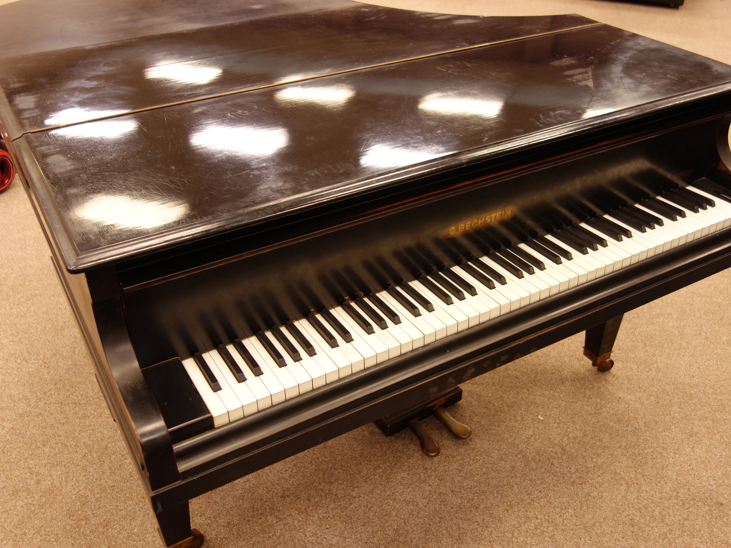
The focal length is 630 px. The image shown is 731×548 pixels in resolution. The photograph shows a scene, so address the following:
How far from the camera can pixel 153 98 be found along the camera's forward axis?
5.86 ft

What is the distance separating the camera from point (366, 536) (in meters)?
1.96

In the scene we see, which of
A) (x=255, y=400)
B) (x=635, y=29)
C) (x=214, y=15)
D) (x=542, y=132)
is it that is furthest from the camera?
(x=635, y=29)

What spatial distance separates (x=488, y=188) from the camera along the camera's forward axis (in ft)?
5.17

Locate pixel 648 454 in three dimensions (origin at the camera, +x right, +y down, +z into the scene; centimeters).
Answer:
(98, 62, 221)

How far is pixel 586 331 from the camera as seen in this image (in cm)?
249

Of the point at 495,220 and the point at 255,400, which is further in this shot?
the point at 495,220

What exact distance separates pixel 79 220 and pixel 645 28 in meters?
5.55

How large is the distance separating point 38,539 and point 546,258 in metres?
1.73

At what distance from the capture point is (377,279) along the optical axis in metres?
1.55

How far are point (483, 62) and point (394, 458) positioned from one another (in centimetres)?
135

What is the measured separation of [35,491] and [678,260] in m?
2.13

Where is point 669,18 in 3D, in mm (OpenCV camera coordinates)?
(2747, -2310, 5690)

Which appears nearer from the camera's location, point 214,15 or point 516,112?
point 516,112

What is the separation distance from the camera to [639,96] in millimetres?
1752

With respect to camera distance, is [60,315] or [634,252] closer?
[634,252]

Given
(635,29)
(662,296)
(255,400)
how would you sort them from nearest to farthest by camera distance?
(255,400) < (662,296) < (635,29)

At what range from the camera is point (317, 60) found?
2038 millimetres

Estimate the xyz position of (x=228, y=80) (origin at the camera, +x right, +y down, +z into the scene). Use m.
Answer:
(-0.41, -0.58, 1.90)

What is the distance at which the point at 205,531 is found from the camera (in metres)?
1.97

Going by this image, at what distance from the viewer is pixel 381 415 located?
1462 millimetres

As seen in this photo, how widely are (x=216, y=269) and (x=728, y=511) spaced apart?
5.87 feet

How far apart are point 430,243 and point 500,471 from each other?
984mm
